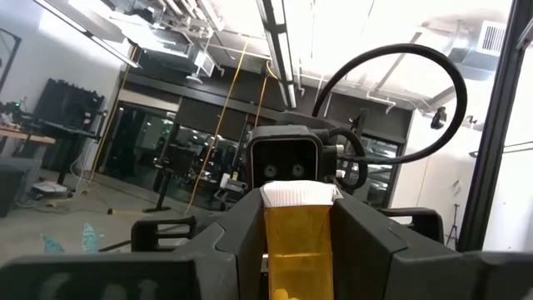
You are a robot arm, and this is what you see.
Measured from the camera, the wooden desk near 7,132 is 2888 mm away.
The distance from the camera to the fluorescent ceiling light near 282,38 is 2859 mm.
